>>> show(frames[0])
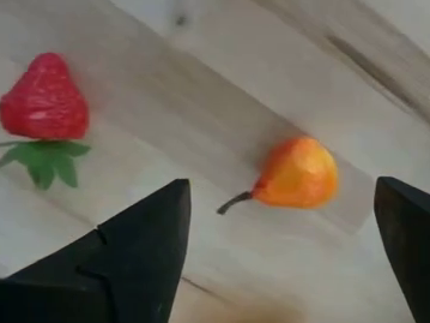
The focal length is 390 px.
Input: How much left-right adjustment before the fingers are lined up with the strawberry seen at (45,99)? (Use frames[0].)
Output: left 3.5 in
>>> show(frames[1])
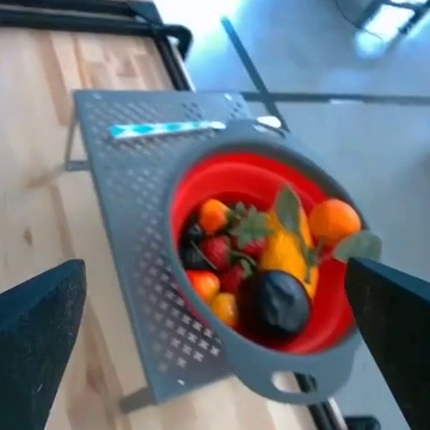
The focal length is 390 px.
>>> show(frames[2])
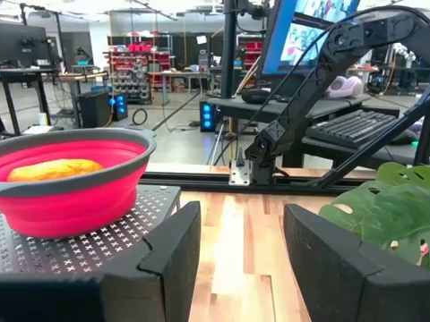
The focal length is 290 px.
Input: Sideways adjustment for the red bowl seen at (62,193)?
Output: left 5.8 in
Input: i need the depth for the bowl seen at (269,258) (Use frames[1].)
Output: 13.2 in
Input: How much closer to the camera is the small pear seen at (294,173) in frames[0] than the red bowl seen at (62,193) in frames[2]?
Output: 4.0 in
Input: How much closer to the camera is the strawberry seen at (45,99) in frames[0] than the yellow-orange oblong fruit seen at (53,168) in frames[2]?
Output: 7.8 in
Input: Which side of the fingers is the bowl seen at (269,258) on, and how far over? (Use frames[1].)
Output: right 2.3 in
